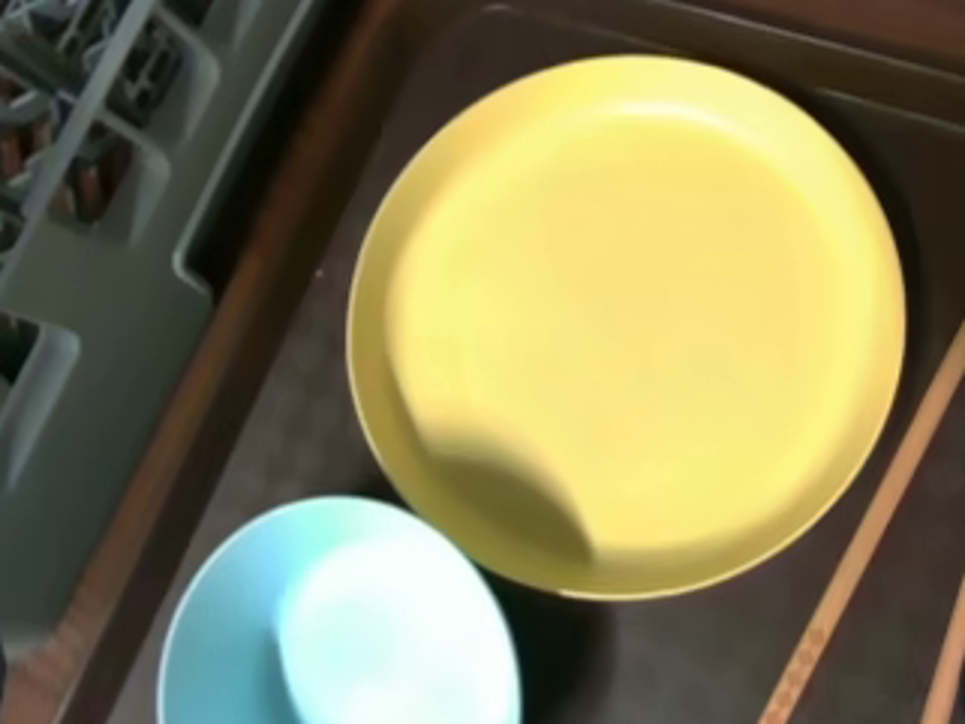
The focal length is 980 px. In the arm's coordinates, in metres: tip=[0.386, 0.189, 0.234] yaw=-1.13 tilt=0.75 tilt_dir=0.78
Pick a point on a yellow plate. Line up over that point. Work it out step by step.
Yellow plate: pixel (629, 319)
Where the gripper would land: (692, 613)
Offset right in the image ≈ -0.016 m
Offset up in the image ≈ 0.097 m
Image right, in the arm's axes = (cos(yaw), sin(yaw)) = (cos(-1.13), sin(-1.13)) = (0.427, -0.904)
Image up, in the arm's axes = (-sin(yaw), cos(yaw)) = (0.904, 0.427)
Move = offset right × image right + offset up × image up = -0.016 × (0.427, -0.904) + 0.097 × (0.904, 0.427) = (0.081, 0.056) m
New position = tip + move = (0.386, 0.189) + (0.081, 0.056) = (0.467, 0.245) m
Distance to move = √(0.081² + 0.056²) = 0.098 m
Already lined up (within 0.02 m)? 0.098 ≥ 0.02, so no
